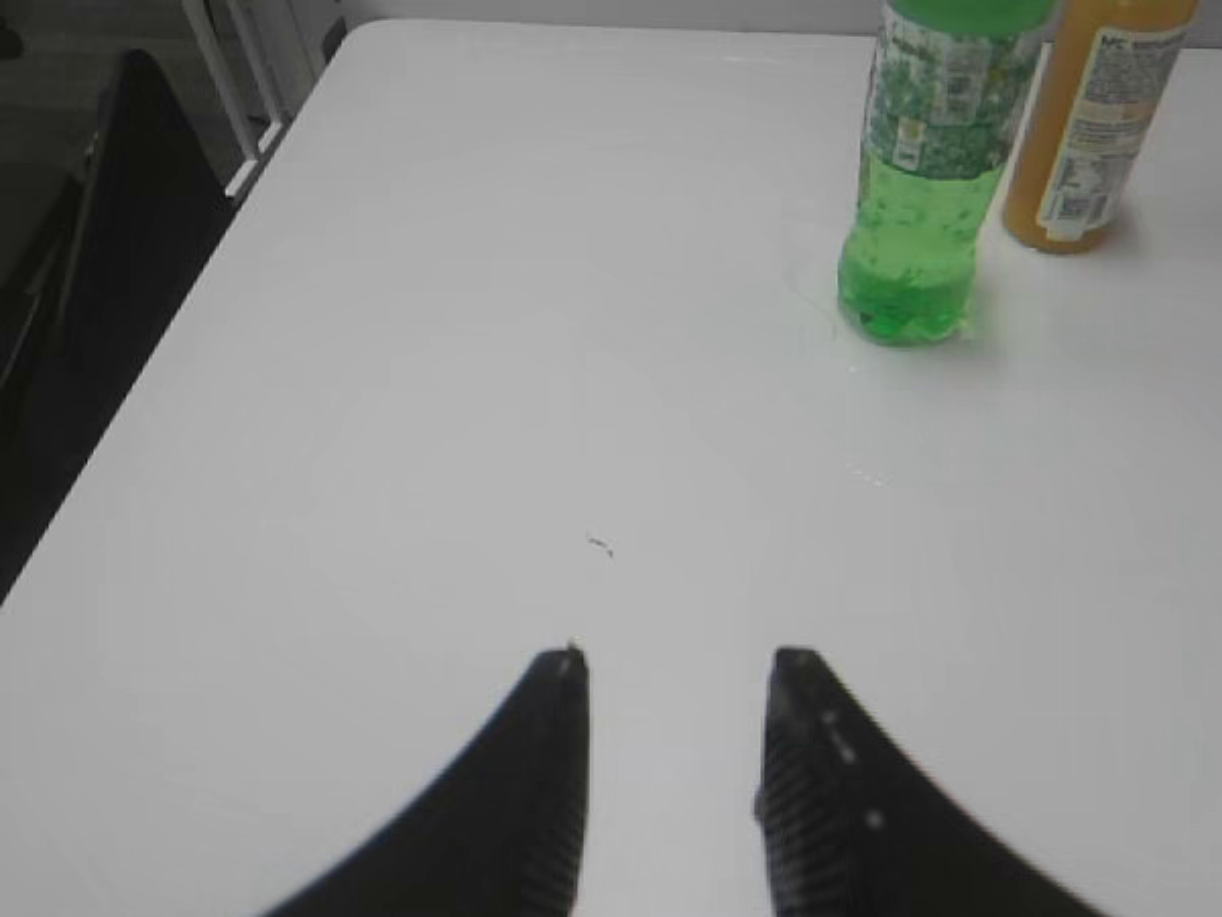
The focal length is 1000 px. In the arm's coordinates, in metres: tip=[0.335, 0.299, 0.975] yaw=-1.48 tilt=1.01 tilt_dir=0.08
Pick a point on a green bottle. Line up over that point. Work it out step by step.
Green bottle: at (926, 173)
Going straight down, the gripper lands: below the image
Error right in the image ≈ 0.103 m
Error up in the image ≈ 0.277 m
Image right, in the arm's axes = (cos(yaw), sin(yaw)) = (cos(-1.48), sin(-1.48)) = (0.091, -0.996)
Image up, in the arm's axes = (-sin(yaw), cos(yaw)) = (0.996, 0.091)
Move = error right × image right + error up × image up = 0.103 × (0.091, -0.996) + 0.277 × (0.996, 0.091) = (0.285, -0.077) m
Goal = tip + move = (0.335, 0.299) + (0.285, -0.077) = (0.620, 0.222) m
Length of the move = √(0.285² + (-0.077)²) = 0.295 m
Already lined up (within 0.02 m)? 0.295 ≥ 0.02, so no
